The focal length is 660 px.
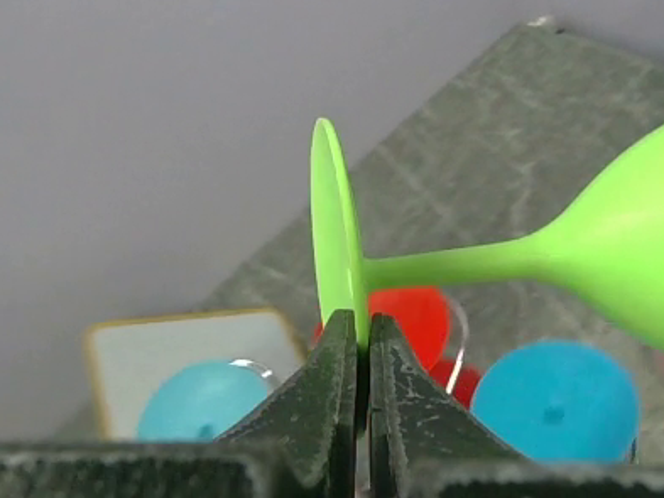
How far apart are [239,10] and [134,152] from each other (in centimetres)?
17.6

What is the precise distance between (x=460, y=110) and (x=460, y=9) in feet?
0.449

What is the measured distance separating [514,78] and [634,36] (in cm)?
18.7

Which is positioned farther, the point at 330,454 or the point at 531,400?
the point at 531,400

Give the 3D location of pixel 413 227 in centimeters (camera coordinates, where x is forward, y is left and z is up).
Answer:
(81.8, -10.1, 2.7)

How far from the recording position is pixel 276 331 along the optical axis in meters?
0.737

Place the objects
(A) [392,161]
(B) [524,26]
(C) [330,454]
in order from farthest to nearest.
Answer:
1. (B) [524,26]
2. (A) [392,161]
3. (C) [330,454]

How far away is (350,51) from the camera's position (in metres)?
0.801

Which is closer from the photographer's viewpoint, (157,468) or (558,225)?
(157,468)

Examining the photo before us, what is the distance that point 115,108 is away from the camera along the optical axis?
24.83 inches

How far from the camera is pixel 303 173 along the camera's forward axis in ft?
2.789

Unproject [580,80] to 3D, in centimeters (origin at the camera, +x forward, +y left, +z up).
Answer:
(90.0, -34.7, 23.6)

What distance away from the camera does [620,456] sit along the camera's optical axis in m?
0.270

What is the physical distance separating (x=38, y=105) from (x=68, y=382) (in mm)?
324

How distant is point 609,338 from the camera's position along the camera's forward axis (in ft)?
2.176

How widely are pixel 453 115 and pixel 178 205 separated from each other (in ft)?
1.343

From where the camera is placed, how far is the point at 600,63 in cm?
91.1

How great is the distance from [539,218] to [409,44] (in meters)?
0.289

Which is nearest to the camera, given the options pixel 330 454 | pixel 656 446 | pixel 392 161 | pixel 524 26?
pixel 330 454

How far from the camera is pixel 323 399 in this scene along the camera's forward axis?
95mm

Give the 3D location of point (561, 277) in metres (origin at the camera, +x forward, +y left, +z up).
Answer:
(0.161, -0.057, -0.007)

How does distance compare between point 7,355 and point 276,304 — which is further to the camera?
point 276,304

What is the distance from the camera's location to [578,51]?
3.074ft
